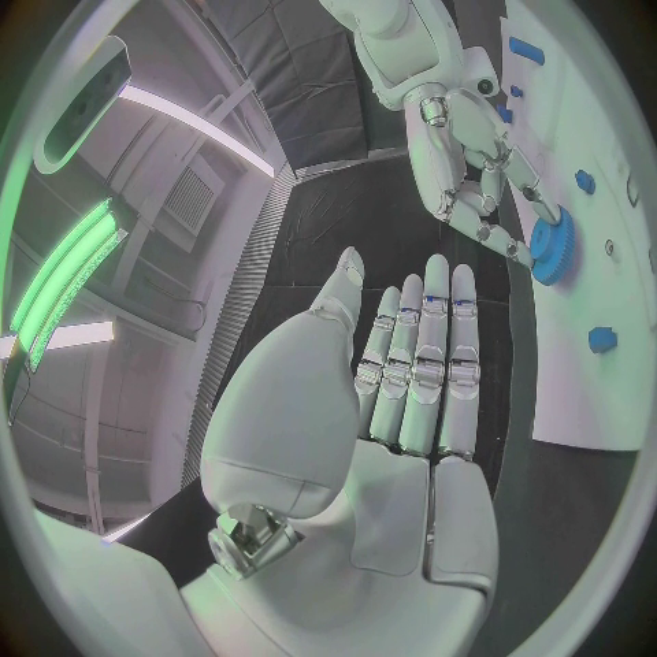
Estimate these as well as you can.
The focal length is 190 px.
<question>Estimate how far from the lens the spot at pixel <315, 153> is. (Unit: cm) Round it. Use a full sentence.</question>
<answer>Measured from the camera, the spot at pixel <315, 153> is 113 centimetres away.</answer>
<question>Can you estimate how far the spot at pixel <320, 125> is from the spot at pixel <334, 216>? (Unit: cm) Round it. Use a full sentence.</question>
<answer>The straight-line distance between the spot at pixel <334, 216> and the spot at pixel <320, 125> is 56 centimetres.</answer>
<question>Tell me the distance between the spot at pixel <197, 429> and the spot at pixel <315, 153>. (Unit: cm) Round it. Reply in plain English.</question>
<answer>Straight-line distance, the spot at pixel <197, 429> to the spot at pixel <315, 153>: 197 centimetres.</answer>
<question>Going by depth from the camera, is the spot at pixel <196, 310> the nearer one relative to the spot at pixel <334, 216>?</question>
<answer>no</answer>
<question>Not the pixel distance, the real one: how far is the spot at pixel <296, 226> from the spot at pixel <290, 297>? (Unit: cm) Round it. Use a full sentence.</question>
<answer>From the spot at pixel <296, 226> to the spot at pixel <290, 297> it is 45 centimetres.</answer>
